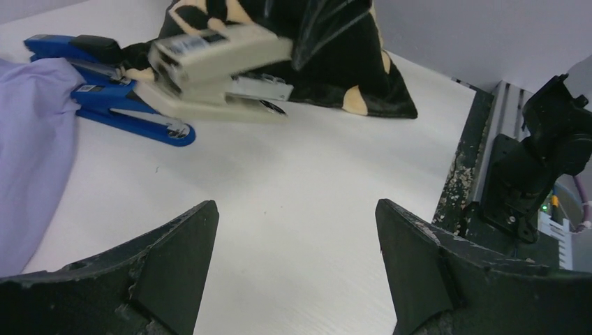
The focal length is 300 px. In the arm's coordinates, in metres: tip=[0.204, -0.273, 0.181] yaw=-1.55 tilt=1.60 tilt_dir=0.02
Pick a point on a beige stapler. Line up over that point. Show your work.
Beige stapler: pixel (200, 90)
Where the gripper would land: (273, 310)
Error right in the image ≈ -0.060 m
Error up in the image ≈ 0.072 m
Image right, in the arm's axes = (cos(yaw), sin(yaw)) = (cos(-1.55), sin(-1.55)) = (0.021, -1.000)
Image up, in the arm's axes = (-sin(yaw), cos(yaw)) = (1.000, 0.021)
Move = error right × image right + error up × image up = -0.060 × (0.021, -1.000) + 0.072 × (1.000, 0.021) = (0.071, 0.062) m
Goal = tip + move = (0.204, -0.273) + (0.071, 0.062) = (0.275, -0.211) m
Distance to move = √(0.071² + 0.062²) = 0.094 m
Lined up before the move (within 0.02 m)? 0.094 ≥ 0.02, so no
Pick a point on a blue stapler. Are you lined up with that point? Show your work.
Blue stapler: pixel (114, 106)
Where the gripper would land: (273, 310)
Error right in the image ≈ -0.206 m
Error up in the image ≈ 0.210 m
Image right, in the arm's axes = (cos(yaw), sin(yaw)) = (cos(-1.55), sin(-1.55)) = (0.021, -1.000)
Image up, in the arm's axes = (-sin(yaw), cos(yaw)) = (1.000, 0.021)
Move = error right × image right + error up × image up = -0.206 × (0.021, -1.000) + 0.210 × (1.000, 0.021) = (0.206, 0.210) m
Goal = tip + move = (0.204, -0.273) + (0.206, 0.210) = (0.410, -0.063) m
Distance to move = √(0.206² + 0.210²) = 0.294 m
Lined up (within 0.02 m)? 0.294 ≥ 0.02, so no
